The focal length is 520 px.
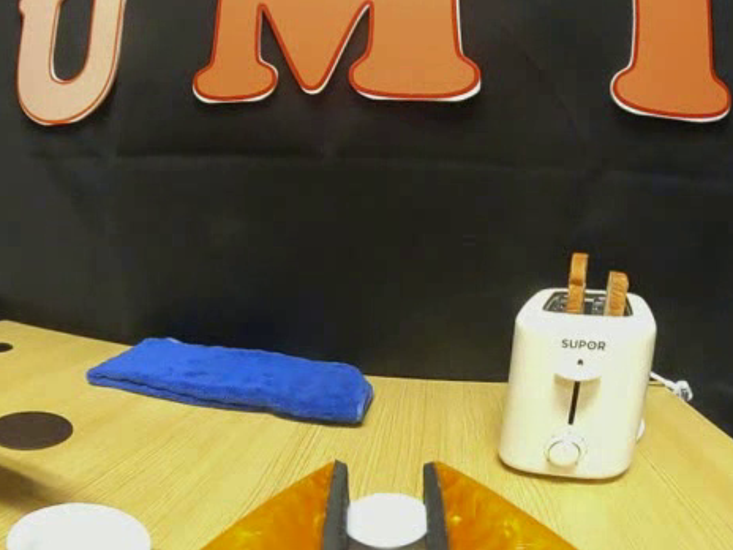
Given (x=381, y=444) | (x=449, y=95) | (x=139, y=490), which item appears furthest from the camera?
(x=449, y=95)

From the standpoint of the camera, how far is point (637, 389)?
36.4cm

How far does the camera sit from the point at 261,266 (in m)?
0.66

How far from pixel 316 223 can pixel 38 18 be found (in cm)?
68.4

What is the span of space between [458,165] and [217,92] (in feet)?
1.08

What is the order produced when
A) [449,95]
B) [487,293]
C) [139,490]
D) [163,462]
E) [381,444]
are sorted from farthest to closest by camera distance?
1. [487,293]
2. [449,95]
3. [381,444]
4. [163,462]
5. [139,490]

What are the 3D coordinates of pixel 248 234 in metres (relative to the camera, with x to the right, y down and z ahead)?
(-0.154, -0.059, 0.647)

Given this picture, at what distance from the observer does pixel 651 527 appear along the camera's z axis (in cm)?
29.6

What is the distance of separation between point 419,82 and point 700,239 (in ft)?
1.36

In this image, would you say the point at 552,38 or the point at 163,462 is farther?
the point at 552,38

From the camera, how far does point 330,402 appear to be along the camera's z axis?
549 millimetres

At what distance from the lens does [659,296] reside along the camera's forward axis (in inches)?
22.51

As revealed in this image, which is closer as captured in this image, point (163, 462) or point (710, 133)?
point (163, 462)

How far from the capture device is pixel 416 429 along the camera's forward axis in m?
0.52

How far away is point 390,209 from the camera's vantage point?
60.3 cm

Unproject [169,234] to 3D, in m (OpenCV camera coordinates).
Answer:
(-0.276, -0.061, 0.671)

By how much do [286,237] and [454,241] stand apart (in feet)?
0.69

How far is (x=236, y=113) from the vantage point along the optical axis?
601 millimetres

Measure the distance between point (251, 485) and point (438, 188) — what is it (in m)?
0.42

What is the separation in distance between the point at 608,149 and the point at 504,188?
0.458 feet

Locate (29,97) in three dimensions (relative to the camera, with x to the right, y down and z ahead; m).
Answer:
(-0.590, -0.338, 0.687)

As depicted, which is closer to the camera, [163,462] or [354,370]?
[163,462]

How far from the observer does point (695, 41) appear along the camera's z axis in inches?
18.18
